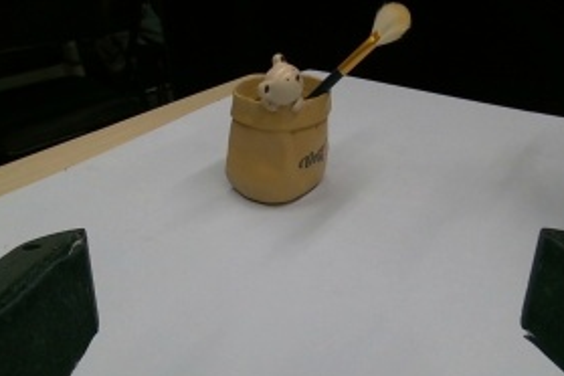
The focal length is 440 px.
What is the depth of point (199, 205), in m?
0.339
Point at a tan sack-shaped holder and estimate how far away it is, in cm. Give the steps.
Location: (277, 138)
Endpoints: (228, 136), (325, 144)
Apparent span = sqrt((325 - 228)^2 + (144 - 136)^2) = 97 px
True span: about 7.3 cm
Depth = focal length * true span / apparent span = 440 * 7.3 / 97 = 33.1 cm
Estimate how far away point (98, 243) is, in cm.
29.8
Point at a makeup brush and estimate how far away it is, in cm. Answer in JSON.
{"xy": [391, 31], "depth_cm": 27.8}
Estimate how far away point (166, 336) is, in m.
0.234
